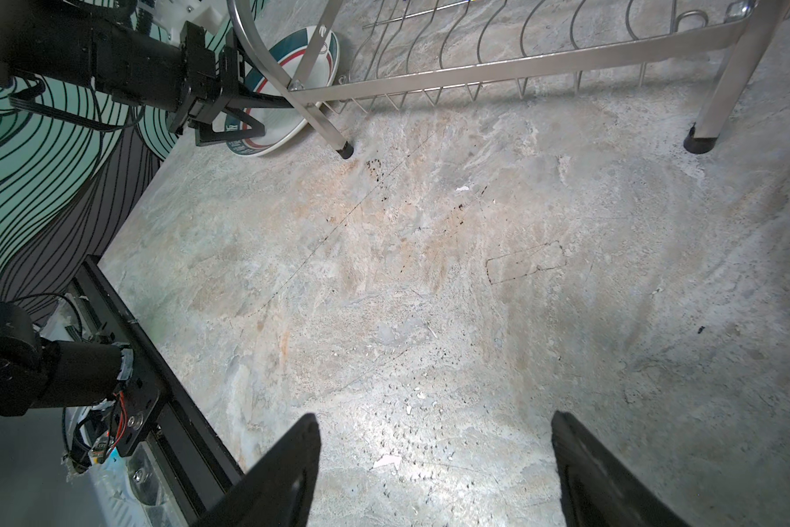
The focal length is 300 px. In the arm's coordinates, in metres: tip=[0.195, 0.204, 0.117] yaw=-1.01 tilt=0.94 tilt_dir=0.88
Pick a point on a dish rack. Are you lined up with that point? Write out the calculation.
Dish rack: pixel (701, 39)
Going straight down, the gripper lands at: (498, 412)
Error right in the picture ~ 0.120 m
Error up in the picture ~ 0.146 m
Picture right, in the arm's axes = (cos(yaw), sin(yaw)) = (cos(-1.01), sin(-1.01)) = (0.532, -0.847)
Picture up, in the arm's axes = (-sin(yaw), cos(yaw)) = (0.847, 0.532)
Move = error right * picture right + error up * picture up = 0.120 * (0.532, -0.847) + 0.146 * (0.847, 0.532) = (0.188, -0.024) m
Goal = tip + move = (0.195, 0.204) + (0.188, -0.024) = (0.383, 0.180) m
Length of the move = sqrt(0.188**2 + (-0.024)**2) = 0.190 m
Lined up (within 0.02 m)? 0.190 >= 0.02, so no
